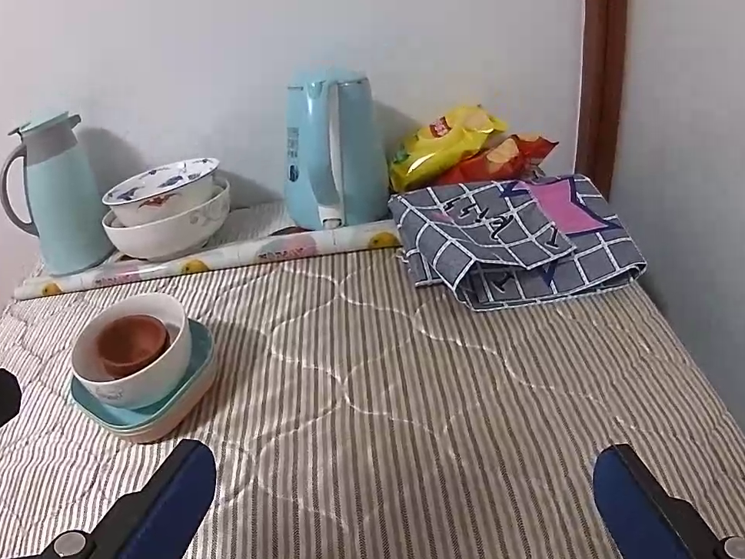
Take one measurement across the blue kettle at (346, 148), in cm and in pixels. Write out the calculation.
True span: about 12.5 cm
Endpoints: (286, 151), (382, 147)
Span in pixels = sqrt((382 - 286)^2 + (151 - 147)^2) = 96 px
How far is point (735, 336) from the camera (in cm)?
49.2
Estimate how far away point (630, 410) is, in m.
0.382
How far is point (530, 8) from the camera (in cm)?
61.3
